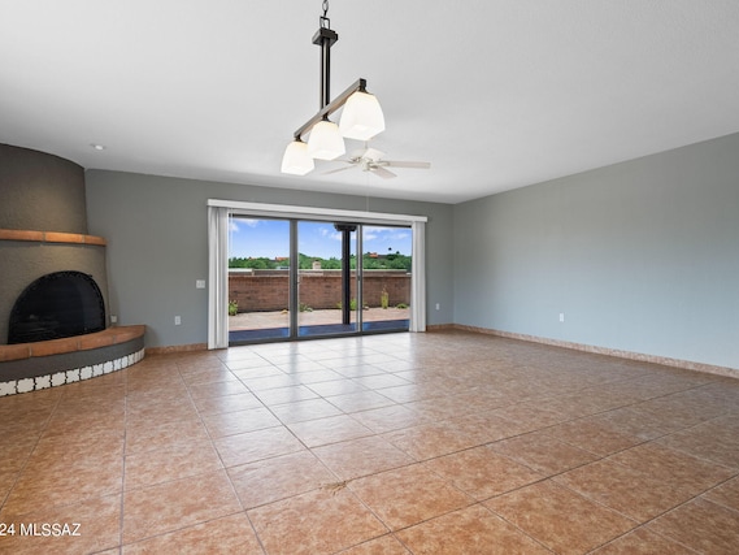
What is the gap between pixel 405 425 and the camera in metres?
3.06

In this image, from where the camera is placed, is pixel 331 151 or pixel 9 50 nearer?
pixel 331 151

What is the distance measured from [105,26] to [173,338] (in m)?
4.45

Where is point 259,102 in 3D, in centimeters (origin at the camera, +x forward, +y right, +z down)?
(347, -91, -145)

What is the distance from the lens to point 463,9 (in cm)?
223

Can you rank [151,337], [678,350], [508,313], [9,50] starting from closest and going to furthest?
[9,50], [678,350], [151,337], [508,313]

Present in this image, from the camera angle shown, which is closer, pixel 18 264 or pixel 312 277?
pixel 18 264

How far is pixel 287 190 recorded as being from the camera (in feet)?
22.1

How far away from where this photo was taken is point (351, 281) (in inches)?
295

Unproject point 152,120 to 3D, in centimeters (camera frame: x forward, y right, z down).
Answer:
(388, -198, -144)

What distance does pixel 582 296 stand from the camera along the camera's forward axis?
5831 mm

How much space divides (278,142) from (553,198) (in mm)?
4167

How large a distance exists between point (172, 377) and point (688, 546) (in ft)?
14.7

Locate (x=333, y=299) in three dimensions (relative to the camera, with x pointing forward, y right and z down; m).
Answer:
(8.39, -0.72, 0.44)

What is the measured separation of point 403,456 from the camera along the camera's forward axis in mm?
2541

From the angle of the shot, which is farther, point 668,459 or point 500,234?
point 500,234

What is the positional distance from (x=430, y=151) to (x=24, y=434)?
4413 millimetres

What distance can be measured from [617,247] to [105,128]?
6.02 meters

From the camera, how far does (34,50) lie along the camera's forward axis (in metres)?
2.68

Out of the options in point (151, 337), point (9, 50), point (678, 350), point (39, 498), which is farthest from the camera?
point (151, 337)

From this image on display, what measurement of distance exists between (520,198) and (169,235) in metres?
5.45

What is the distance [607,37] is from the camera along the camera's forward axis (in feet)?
8.08

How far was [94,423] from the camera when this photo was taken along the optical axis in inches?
127
